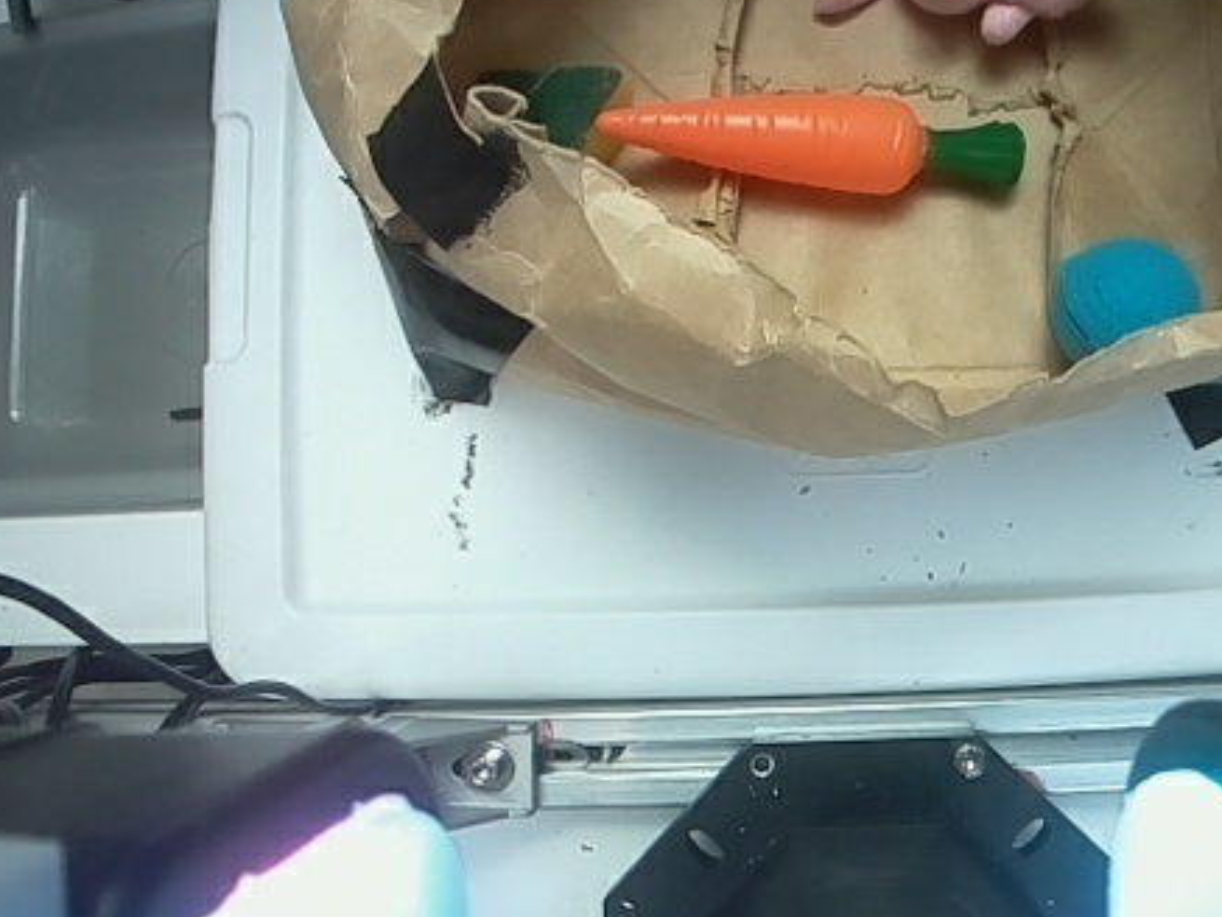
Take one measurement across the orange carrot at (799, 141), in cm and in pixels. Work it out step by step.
True size: about 12.9 cm
Edge pixels: (591, 127), (1023, 156)
Size in the image = sqrt((1023 - 591)^2 + (156 - 127)^2) = 433 px
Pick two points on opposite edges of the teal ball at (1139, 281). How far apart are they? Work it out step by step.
True size: about 3.9 cm
Edge pixels: (1056, 314), (1186, 263)
Size in the image = sqrt((1186 - 1056)^2 + (314 - 263)^2) = 140 px
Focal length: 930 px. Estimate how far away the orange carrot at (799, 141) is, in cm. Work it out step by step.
Distance from the camera = focal length * true size / size in the image = 930 * 12.9 / 433 = 27.7 cm
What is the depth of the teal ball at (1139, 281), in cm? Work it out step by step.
Distance from the camera = focal length * true size / size in the image = 930 * 3.9 / 140 = 25.9 cm
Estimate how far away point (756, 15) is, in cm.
29.5
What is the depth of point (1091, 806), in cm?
27.4
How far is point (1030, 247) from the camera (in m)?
0.288
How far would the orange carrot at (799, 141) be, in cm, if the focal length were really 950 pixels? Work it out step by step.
Distance from the camera = focal length * true size / size in the image = 950 * 12.9 / 433 = 28.3 cm
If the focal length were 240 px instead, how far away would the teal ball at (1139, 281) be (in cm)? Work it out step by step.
Distance from the camera = focal length * true size / size in the image = 240 * 3.9 / 140 = 6.7 cm
